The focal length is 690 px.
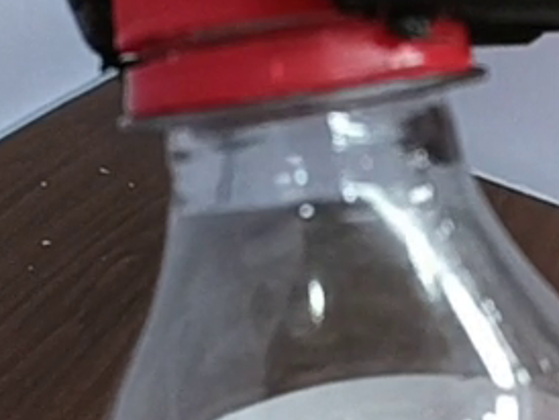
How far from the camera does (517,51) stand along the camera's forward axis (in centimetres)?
65.7

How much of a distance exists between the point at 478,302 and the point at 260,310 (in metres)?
0.019

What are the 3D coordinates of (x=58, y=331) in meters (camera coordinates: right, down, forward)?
(-0.159, 0.085, 0.470)

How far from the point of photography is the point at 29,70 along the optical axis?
2.334 ft

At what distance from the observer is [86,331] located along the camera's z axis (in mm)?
474

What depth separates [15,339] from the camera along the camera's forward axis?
1.508ft

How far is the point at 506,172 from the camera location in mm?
724

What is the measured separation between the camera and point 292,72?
5.0 centimetres

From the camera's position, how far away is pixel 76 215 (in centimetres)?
58.1

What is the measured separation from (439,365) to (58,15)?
0.748 meters

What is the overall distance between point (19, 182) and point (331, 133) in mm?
610

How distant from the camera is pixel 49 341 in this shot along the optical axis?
1.513 ft

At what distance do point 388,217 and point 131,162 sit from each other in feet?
2.031

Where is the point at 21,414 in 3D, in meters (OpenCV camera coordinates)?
(-0.168, 0.128, 0.408)

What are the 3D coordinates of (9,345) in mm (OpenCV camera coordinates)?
(-192, 93, 453)

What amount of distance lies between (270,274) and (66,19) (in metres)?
0.750

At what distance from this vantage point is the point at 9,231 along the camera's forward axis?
1.812 feet
